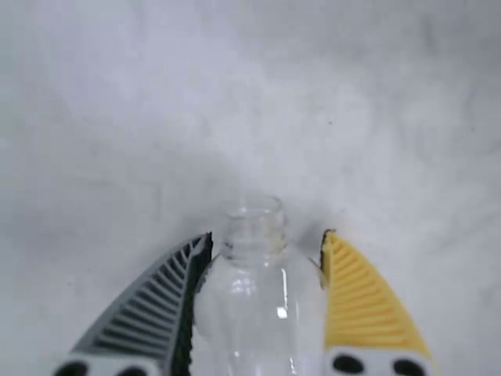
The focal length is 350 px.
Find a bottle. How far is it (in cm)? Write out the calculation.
Position in the image: (260, 298)
Endpoints: (199, 285), (325, 285)
Apparent span = 325 - 199 = 126 px
Real span ≈ 3.9 cm
Depth = focal length · real span / apparent span = 350 · 3.9 / 126 = 10.8 cm
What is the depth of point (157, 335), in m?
0.085
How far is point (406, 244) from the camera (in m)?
0.139
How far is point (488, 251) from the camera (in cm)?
13.7
